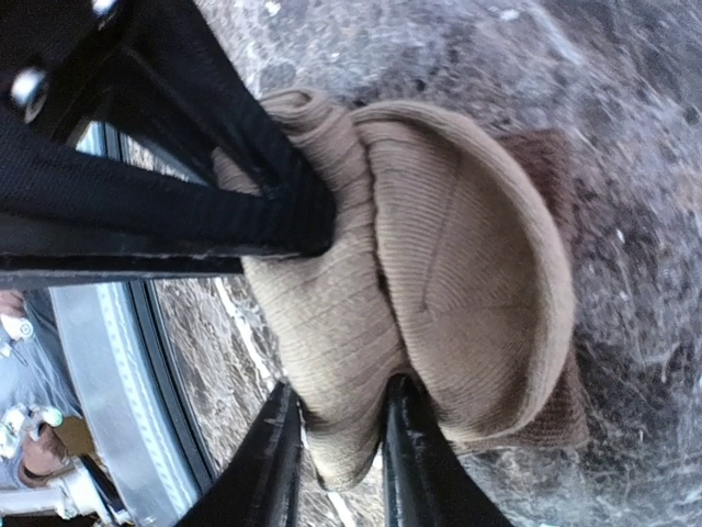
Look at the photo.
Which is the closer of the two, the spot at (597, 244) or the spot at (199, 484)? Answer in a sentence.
I'd say the spot at (597, 244).
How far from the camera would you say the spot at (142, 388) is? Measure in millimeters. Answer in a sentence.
It's about 232 mm away.
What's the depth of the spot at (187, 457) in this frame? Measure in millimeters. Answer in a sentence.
That's 212 mm.
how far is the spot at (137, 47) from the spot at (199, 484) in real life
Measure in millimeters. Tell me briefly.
About 252 mm apart.
